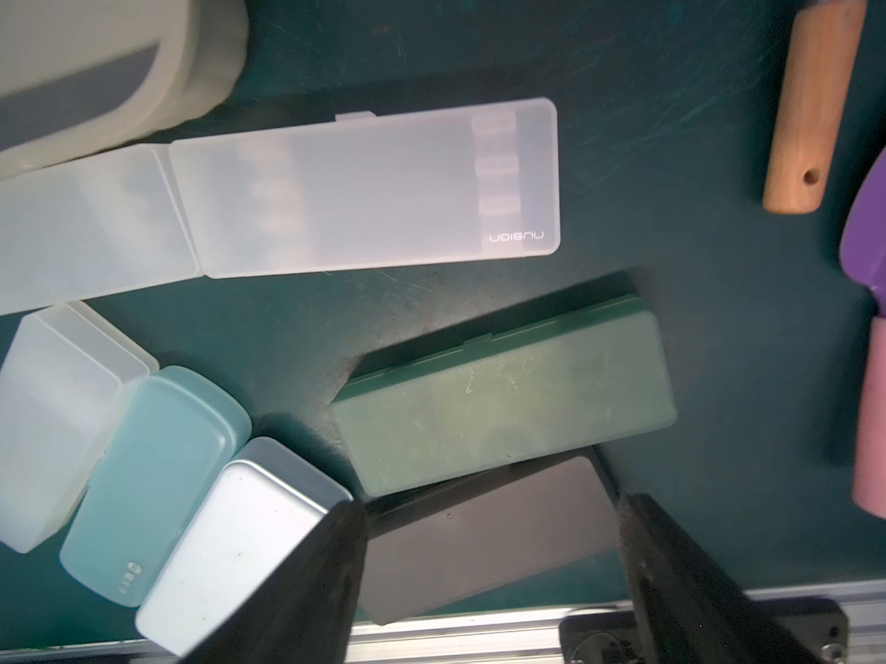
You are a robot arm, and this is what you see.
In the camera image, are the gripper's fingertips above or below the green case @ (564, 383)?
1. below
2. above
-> 1.
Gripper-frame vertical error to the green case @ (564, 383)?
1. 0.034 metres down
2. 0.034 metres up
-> 1.
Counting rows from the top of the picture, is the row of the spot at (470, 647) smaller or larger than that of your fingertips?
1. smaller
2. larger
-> 2.
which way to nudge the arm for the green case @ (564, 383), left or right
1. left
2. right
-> 2.
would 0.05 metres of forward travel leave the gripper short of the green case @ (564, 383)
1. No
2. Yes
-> 2.
